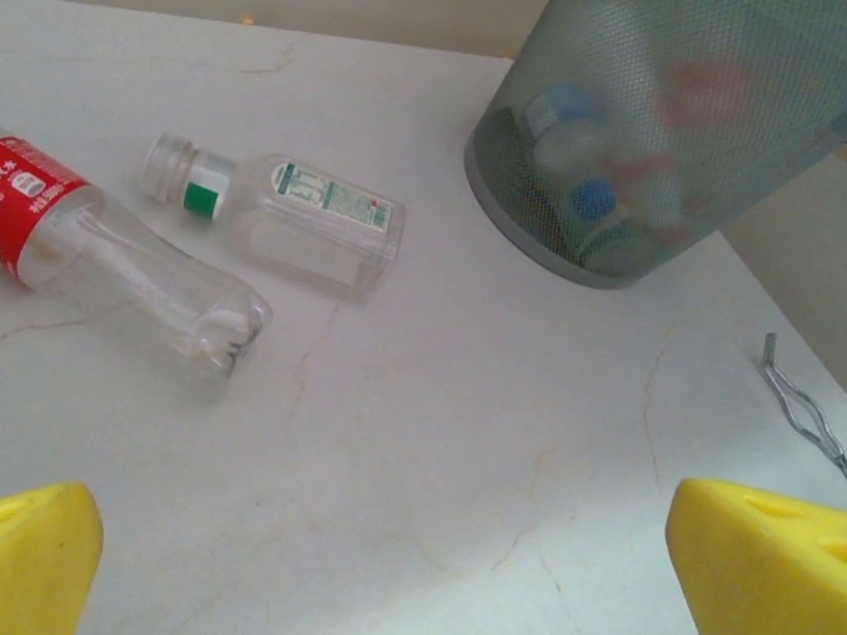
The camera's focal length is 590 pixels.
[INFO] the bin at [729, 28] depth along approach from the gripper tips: 0.29 m
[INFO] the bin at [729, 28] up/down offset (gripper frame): up: 0.07 m
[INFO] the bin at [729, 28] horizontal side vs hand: right
